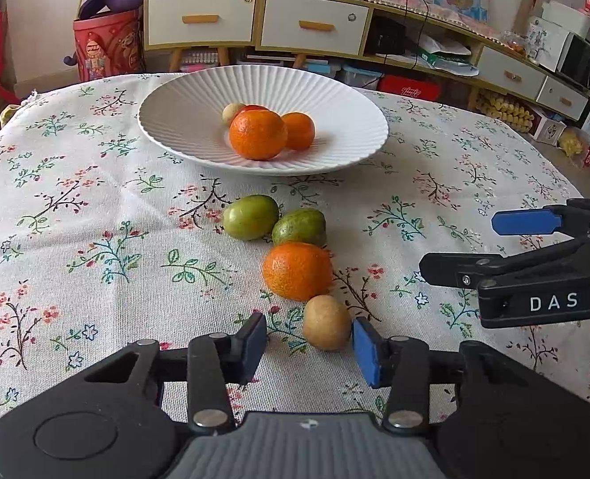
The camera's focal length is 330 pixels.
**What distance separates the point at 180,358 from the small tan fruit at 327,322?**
About 73 millimetres

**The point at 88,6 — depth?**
About 730 millimetres

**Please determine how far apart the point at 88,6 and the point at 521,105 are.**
About 1966 millimetres

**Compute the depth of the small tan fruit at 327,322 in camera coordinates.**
About 148 millimetres

